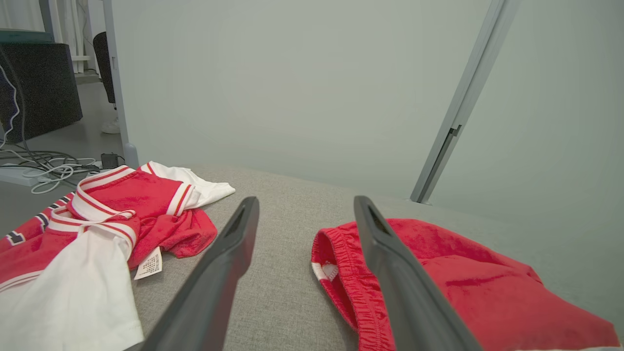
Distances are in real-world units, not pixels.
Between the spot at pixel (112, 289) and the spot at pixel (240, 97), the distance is 618 millimetres.
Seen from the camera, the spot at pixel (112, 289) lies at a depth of 188 millimetres.
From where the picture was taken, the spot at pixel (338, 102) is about 686 millimetres away.
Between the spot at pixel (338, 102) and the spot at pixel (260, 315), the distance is 603 millimetres.
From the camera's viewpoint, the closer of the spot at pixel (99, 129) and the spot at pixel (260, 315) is the spot at pixel (260, 315).
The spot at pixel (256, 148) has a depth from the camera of 766 millimetres.
